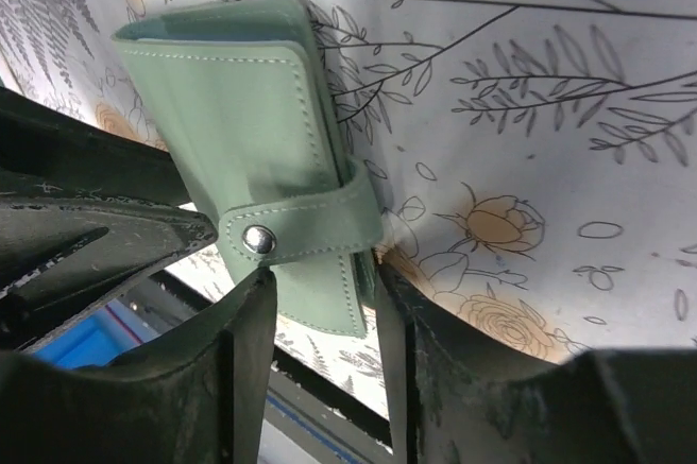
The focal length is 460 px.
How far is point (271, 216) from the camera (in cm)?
12.8
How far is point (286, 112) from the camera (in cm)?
11.2
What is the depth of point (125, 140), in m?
0.171
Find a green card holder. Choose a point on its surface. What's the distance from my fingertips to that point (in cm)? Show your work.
Where the fingertips would meet: pixel (325, 271), depth ≈ 14.9 cm
Green card holder: pixel (222, 65), depth ≈ 11.2 cm
Forward = object depth - fingertip depth = 11.2 - 14.9 = -3.7 cm
Right of the fingertips ≈ -2.5 cm
Down from the fingertips ≈ -5.5 cm
Straight-line distance = √(forward² + right² + down²) = √((-3.7)² + (-2.5)² + (-5.5)²) = 7.1 cm
